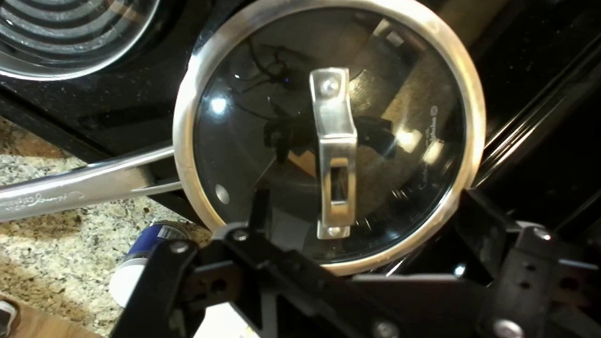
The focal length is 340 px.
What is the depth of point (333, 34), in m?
0.182
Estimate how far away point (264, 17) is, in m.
0.170
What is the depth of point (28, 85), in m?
0.298
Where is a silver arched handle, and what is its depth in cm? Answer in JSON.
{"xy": [335, 141], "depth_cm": 16.3}
